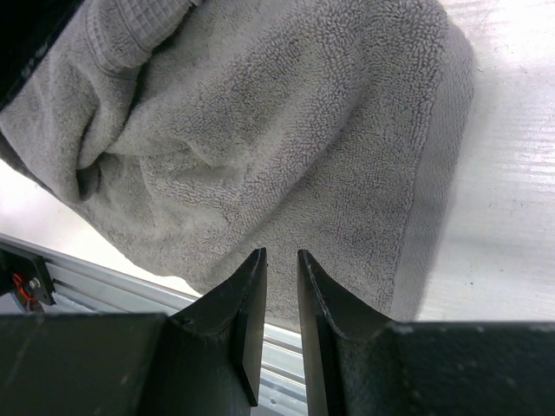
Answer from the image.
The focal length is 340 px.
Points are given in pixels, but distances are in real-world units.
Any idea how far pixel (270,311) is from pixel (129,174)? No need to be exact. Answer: 137 mm
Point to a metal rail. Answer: (88,282)
